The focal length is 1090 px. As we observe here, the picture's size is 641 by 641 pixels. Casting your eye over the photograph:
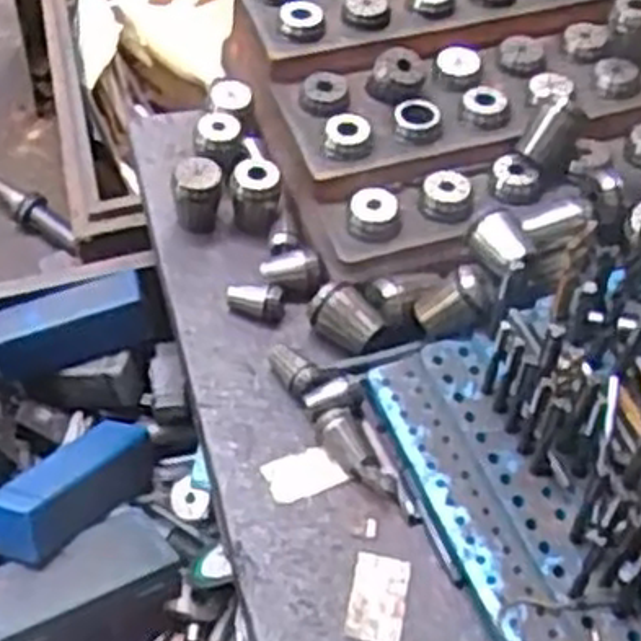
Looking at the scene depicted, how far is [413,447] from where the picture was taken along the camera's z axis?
570 millimetres

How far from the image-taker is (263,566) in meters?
0.540

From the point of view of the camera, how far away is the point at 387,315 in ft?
2.017

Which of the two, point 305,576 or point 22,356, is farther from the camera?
point 22,356

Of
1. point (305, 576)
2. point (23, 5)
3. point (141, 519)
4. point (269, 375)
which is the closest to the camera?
point (305, 576)

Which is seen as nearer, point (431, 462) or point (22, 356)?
point (431, 462)

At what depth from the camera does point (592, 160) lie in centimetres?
65.8

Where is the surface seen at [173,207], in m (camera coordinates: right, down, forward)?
(-0.092, -0.070, 0.675)

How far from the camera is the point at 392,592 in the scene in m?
0.537

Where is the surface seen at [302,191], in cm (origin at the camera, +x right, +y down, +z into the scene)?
(-1.1, -7.8, 65.8)

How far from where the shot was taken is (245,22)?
711 millimetres

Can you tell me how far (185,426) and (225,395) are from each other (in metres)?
0.138

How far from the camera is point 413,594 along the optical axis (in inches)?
21.10

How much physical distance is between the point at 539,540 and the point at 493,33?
0.340 m

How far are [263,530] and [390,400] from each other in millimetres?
97

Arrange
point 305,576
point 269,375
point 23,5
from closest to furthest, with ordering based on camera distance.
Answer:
point 305,576, point 269,375, point 23,5

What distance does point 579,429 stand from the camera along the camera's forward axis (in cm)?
54.2

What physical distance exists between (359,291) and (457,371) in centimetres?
7.4

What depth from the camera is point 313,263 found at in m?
0.634

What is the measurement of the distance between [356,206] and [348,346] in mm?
86

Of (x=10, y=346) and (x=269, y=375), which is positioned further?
(x=10, y=346)

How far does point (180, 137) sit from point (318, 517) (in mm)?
282

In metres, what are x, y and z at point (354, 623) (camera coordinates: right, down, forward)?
(0.016, 0.144, 0.526)
